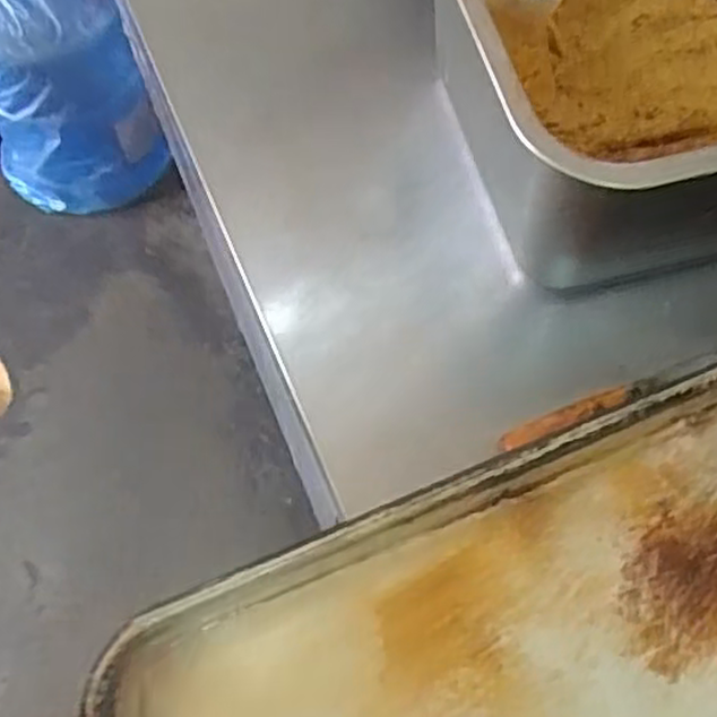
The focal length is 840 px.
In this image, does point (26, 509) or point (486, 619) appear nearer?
point (486, 619)

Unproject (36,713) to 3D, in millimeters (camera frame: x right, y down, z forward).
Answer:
(-416, 459, 1178)

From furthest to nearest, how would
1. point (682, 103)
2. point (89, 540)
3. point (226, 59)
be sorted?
point (89, 540) → point (226, 59) → point (682, 103)

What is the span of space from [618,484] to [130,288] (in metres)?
1.186

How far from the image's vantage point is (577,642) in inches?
14.73

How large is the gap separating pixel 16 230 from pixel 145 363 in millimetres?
333

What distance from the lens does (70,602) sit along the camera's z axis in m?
1.209

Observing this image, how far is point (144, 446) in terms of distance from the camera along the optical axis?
136.4 cm

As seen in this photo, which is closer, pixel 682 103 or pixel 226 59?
pixel 682 103

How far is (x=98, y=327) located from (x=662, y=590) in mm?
1214

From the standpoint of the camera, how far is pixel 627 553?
38.9 cm

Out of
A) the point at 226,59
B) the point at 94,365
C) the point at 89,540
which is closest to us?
the point at 226,59

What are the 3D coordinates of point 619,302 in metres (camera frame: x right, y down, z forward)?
(0.165, -0.036, 0.514)

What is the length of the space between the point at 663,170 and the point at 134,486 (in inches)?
43.87

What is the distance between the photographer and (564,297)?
51.0cm

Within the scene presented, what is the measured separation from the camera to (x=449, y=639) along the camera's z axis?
14.91 inches

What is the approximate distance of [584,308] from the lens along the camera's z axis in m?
0.513

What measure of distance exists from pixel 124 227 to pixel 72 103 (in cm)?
24.7

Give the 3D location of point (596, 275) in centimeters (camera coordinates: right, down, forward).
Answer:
(14.5, -5.1, 49.6)

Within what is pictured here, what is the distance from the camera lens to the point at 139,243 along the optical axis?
146.9cm

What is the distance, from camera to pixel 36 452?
135.8 cm

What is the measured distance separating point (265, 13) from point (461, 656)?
58.8cm

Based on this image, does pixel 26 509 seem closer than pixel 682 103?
No
